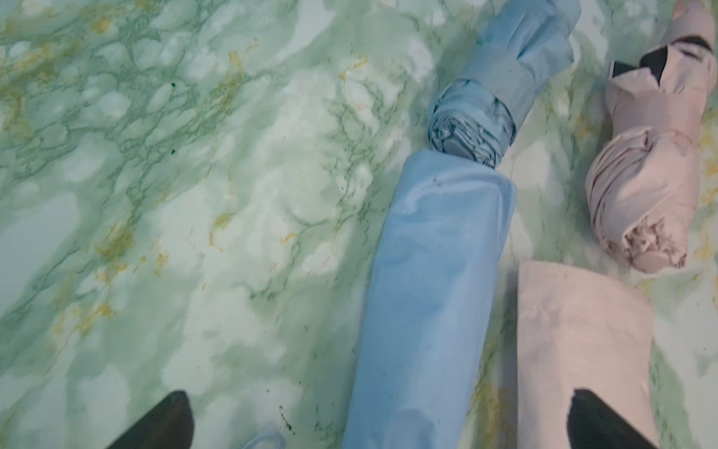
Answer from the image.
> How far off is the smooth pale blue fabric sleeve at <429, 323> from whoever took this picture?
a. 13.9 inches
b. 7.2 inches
b
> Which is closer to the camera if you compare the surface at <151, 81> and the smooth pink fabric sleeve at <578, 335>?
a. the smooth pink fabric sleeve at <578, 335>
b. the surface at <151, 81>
a
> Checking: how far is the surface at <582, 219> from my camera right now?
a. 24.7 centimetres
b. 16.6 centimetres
a
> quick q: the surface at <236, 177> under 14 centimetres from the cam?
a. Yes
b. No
b
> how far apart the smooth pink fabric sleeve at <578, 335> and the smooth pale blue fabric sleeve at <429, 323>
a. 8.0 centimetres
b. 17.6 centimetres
a
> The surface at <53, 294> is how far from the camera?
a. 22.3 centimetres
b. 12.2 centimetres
a
